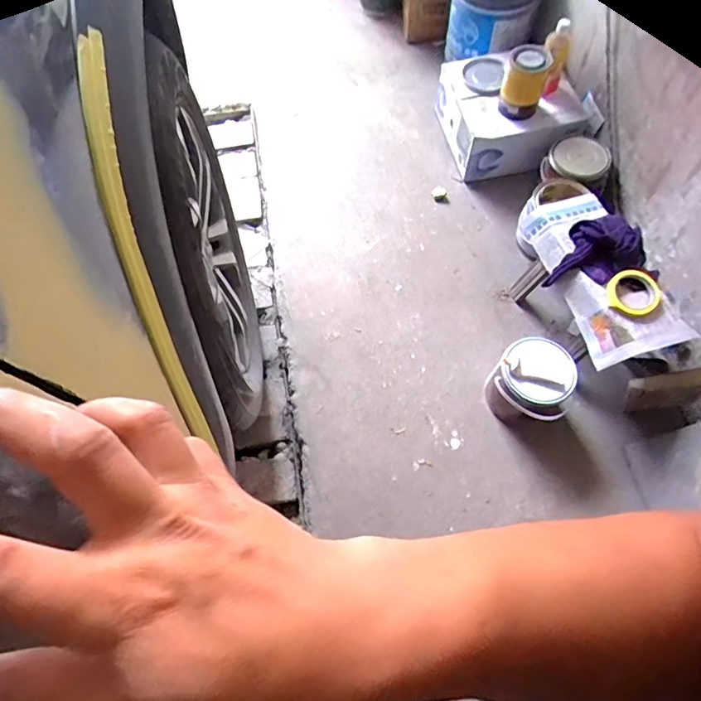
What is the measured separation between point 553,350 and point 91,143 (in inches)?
36.30

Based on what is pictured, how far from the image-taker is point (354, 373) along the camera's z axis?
118.8 cm

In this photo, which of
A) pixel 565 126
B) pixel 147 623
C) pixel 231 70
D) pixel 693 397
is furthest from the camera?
pixel 231 70

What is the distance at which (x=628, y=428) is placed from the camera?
1171mm

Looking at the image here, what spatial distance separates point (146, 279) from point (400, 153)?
50.95 inches

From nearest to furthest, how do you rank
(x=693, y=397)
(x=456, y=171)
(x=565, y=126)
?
(x=693, y=397) → (x=565, y=126) → (x=456, y=171)

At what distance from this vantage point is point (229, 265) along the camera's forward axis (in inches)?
45.54

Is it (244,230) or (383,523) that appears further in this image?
(244,230)

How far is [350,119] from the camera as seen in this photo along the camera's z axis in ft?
5.164

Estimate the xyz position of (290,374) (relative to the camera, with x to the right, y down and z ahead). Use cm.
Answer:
(-15.2, 6.0, 121.5)

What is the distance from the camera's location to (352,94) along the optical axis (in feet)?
5.365

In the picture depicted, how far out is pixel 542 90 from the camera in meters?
1.270

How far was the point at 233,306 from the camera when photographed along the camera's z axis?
40.96 inches

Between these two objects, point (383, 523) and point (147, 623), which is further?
point (383, 523)

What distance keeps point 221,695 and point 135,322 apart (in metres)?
0.316

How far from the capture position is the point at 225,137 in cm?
159.3

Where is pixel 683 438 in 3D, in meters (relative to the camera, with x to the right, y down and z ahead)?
(0.670, 0.178, 0.968)

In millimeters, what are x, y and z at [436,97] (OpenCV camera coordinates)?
(265, -782, 1486)

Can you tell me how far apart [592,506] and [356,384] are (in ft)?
2.007

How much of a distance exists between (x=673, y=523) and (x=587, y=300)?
840mm

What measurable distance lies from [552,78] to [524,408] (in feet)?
2.929

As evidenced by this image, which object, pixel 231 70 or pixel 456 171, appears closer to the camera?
pixel 456 171

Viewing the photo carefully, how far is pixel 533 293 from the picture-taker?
3.889 ft
